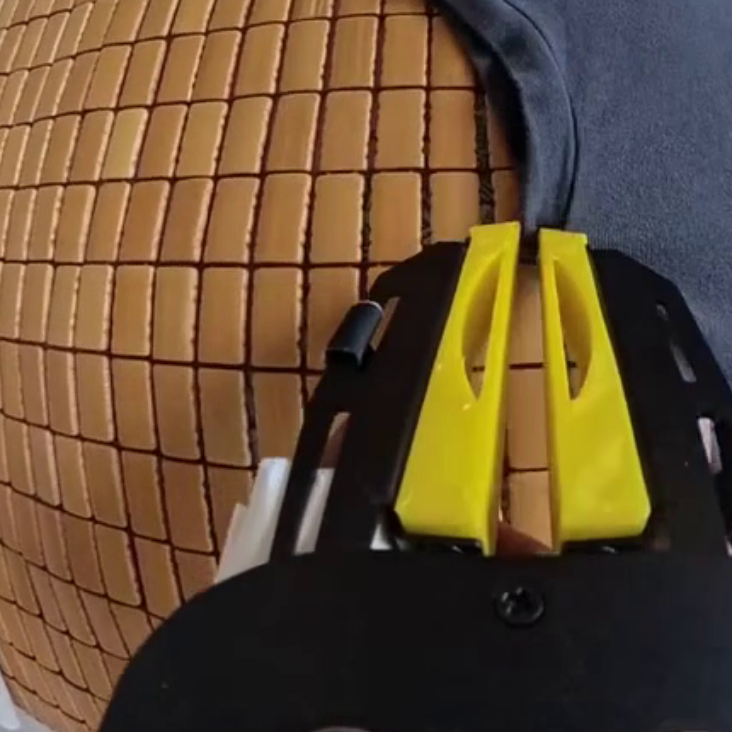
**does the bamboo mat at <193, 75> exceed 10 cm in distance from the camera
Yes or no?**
yes

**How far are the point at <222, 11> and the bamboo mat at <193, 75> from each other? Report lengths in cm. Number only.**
3.9

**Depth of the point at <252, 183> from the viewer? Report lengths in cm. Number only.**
19.8

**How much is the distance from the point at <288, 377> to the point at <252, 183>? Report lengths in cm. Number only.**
8.1

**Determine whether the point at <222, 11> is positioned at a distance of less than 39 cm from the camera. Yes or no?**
yes

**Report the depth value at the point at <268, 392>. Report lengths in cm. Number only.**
19.4

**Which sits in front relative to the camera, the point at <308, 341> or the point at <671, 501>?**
point at <671, 501>

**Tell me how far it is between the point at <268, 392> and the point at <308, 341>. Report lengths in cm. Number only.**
2.6

